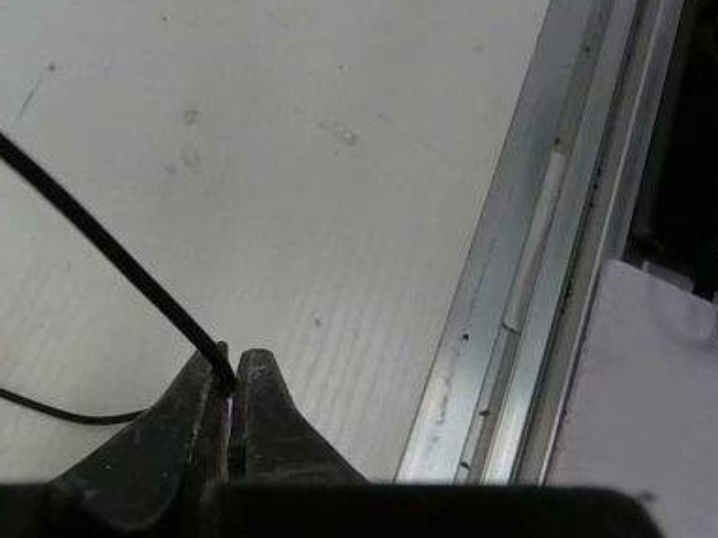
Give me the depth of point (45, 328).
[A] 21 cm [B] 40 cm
A
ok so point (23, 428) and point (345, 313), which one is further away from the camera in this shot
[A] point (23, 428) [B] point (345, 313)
B
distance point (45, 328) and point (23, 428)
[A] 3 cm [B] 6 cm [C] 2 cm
A
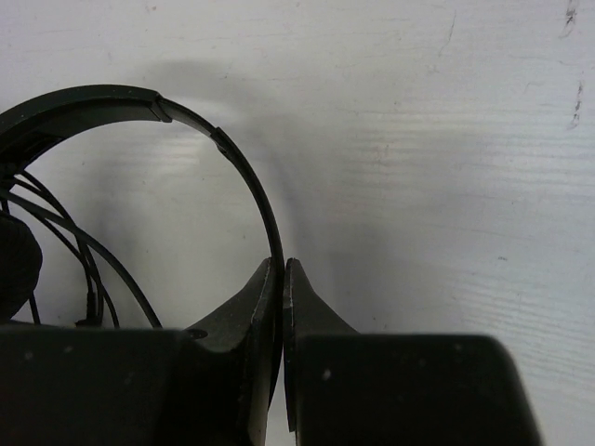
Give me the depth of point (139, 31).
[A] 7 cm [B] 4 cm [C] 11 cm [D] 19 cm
D
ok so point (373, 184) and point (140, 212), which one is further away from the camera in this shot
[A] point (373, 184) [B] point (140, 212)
B
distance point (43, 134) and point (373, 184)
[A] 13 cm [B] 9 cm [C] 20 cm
A
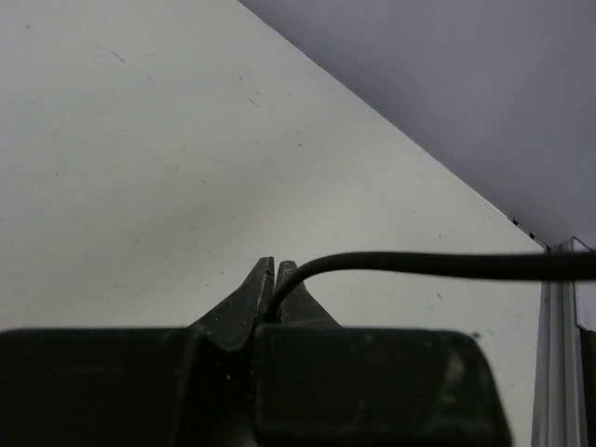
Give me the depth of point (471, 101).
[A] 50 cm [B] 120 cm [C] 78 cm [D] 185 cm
A
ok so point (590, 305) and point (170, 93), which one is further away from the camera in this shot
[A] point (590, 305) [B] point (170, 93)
A
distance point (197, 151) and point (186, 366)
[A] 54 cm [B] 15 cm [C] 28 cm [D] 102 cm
C
